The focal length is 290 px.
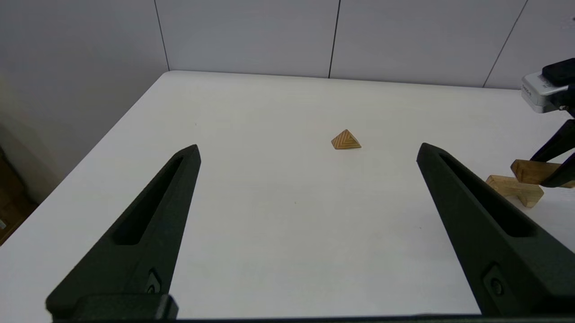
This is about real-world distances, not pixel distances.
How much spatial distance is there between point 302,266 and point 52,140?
3.061 feet

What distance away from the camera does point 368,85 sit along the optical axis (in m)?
0.698

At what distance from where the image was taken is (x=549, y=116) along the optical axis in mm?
630

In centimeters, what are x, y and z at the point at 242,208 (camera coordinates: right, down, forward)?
(-6.3, 5.6, 37.5)

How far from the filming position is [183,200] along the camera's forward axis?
9.6cm

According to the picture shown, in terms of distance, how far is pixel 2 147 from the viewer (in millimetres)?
889

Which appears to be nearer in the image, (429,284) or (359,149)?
(429,284)

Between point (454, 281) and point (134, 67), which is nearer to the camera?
point (454, 281)

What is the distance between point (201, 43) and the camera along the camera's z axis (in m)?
0.673

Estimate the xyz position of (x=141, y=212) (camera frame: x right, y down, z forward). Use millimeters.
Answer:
(-42, 13, 81)

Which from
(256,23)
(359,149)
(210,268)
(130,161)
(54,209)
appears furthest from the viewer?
(256,23)

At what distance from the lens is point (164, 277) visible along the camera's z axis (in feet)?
0.254

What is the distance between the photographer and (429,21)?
0.638 metres

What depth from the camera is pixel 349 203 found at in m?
0.394

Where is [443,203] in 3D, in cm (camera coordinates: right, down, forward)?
(5.4, 1.4, 10.4)

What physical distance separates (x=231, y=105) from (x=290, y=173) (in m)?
0.234

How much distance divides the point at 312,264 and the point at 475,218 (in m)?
0.255

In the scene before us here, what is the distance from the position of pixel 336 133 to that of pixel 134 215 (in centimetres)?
47.1

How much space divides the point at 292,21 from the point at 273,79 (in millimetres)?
133

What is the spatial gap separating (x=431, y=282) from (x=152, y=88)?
62.0cm

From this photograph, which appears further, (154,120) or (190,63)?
(190,63)

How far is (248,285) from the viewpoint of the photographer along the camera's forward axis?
297 mm

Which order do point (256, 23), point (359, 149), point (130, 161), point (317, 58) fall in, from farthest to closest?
point (317, 58) > point (256, 23) > point (359, 149) > point (130, 161)
